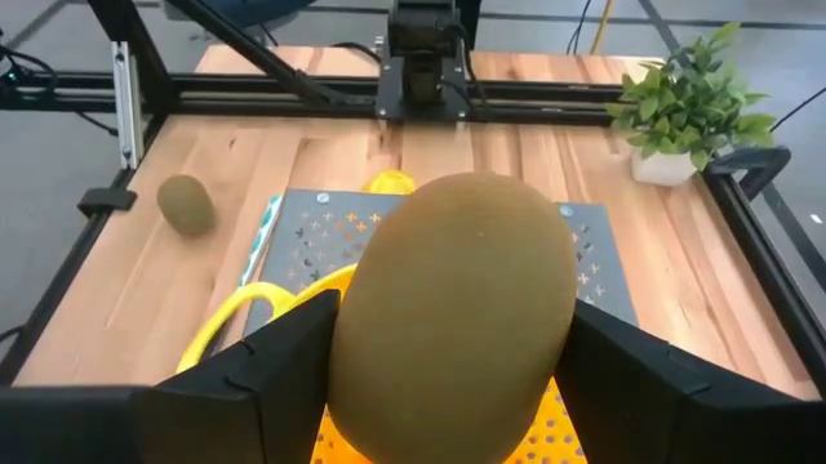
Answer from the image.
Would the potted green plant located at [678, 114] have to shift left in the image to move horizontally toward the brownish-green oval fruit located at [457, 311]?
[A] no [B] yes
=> [B]
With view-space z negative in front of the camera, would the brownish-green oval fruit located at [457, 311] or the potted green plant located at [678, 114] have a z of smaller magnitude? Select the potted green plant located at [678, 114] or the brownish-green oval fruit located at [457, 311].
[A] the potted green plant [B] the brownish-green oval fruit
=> [B]
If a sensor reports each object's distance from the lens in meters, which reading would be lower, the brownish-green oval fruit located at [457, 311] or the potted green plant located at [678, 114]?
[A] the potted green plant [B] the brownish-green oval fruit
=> [B]
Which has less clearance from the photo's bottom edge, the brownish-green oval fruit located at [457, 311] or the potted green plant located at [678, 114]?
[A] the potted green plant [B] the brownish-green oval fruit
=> [B]
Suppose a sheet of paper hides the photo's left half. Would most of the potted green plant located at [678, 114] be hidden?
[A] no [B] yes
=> [A]
